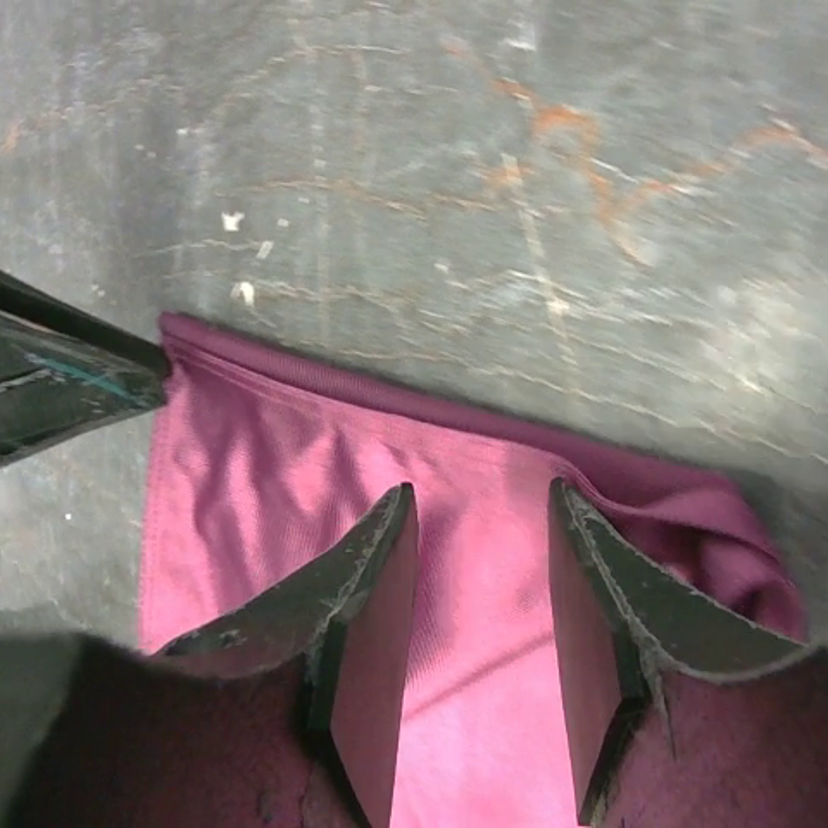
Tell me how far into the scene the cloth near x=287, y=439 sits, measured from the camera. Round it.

approx. 9 inches

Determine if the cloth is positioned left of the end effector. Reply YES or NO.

YES

